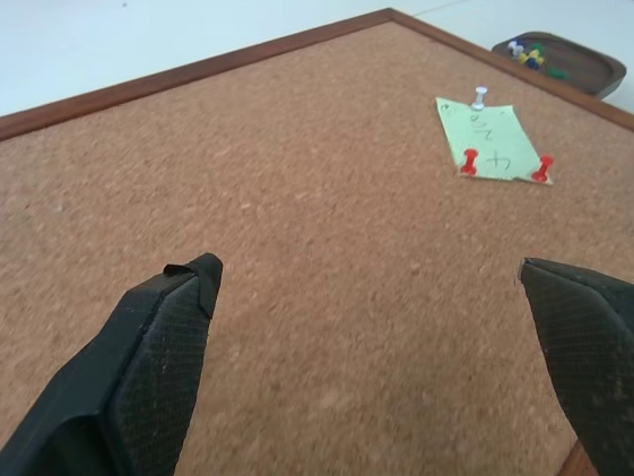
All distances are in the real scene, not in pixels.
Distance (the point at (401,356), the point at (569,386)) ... 7 cm
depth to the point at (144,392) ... 7 cm
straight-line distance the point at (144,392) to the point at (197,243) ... 12 cm
